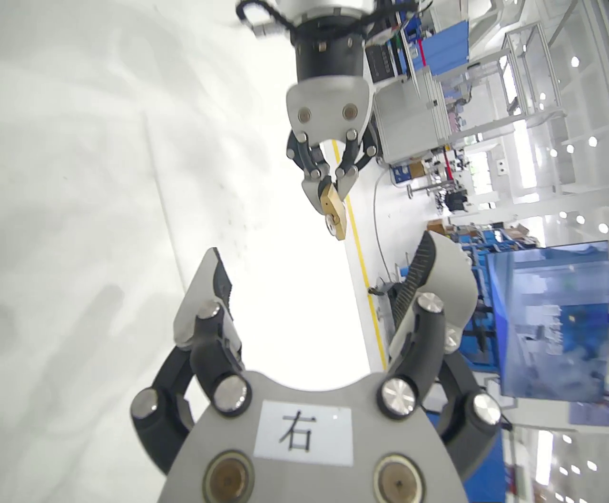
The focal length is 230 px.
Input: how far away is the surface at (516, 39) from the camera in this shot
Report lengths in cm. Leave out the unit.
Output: 240.1
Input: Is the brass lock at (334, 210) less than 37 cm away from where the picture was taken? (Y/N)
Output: Y.
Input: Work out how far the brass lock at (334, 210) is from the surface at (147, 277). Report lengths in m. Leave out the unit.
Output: 0.199
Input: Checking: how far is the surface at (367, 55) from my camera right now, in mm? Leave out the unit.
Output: 2446
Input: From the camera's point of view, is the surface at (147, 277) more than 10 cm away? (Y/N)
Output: Y.
